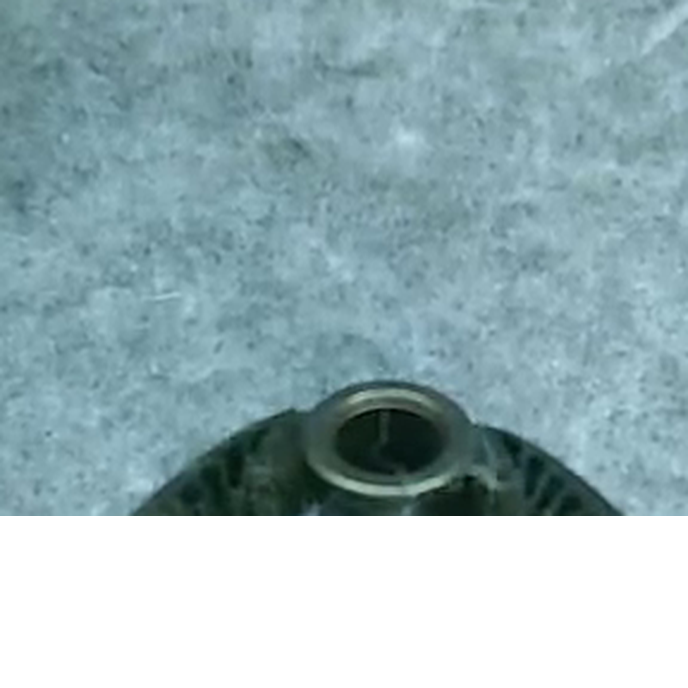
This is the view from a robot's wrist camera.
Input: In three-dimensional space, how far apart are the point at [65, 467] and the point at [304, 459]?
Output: Roughly 7.2 cm
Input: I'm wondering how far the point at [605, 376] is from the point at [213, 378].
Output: Roughly 6.0 cm
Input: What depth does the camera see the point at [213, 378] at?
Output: Roughly 16.8 cm
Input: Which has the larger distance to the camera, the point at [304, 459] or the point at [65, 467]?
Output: The point at [65, 467]
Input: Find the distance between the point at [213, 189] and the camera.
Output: Roughly 16.9 cm
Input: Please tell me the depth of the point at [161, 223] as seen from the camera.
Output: Roughly 17.0 cm
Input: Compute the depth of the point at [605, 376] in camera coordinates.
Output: Roughly 15.6 cm
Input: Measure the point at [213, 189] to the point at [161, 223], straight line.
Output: Roughly 1.0 cm
